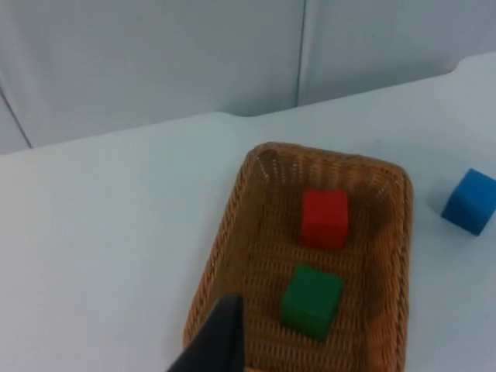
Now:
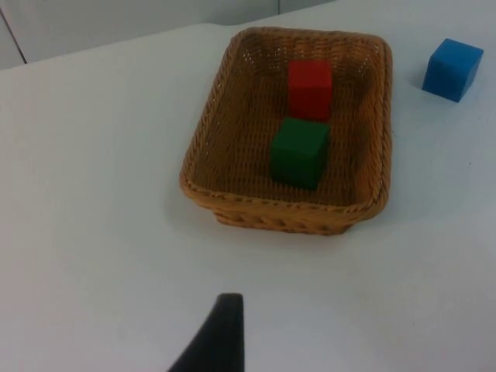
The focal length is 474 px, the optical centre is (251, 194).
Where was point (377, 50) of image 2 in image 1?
[396, 182]
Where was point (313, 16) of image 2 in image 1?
[331, 113]
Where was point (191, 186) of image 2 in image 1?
hidden
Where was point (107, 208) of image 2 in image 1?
[105, 343]
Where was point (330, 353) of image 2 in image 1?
out of view
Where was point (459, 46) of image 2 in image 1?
[483, 179]
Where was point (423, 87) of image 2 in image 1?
[443, 215]
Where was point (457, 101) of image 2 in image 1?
[477, 234]
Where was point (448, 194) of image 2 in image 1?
[462, 354]
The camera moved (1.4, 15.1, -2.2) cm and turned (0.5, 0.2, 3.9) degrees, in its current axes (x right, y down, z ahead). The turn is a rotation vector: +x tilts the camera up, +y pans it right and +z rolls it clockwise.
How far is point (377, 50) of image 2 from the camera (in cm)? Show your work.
Match in image 1: (396, 182)
Lens distortion: small
Corrected for the turn = (396, 182) rotated by (-0.5, -0.2, -3.9) degrees = (393, 176)
Shift in y = 176 - 50 = 126 px
Pixels from centre = 176 - 194 = -18 px
Depth = (focal length × move down - pixels from centre × move ahead) / shift = (474 × 15.1 - (-18) × (-2.2)) / 126 = (7157.4 - 39.6) / 126 = 7117.8 / 126 = 56.5 cm
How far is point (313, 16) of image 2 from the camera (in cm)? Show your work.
Match in image 1: (331, 113)
Lens distortion: small
Corrected for the turn = (331, 113) rotated by (-0.5, -0.2, -3.9) degrees = (324, 112)
Shift in y = 112 - 16 = 96 px
Pixels from centre = 112 - 194 = -82 px
Depth = (focal length × move down - pixels from centre × move ahead) / shift = (474 × 15.1 - (-82) × (-2.2)) / 96 = (7157.4 - 180.4) / 96 = 6977 / 96 = 72.7 cm
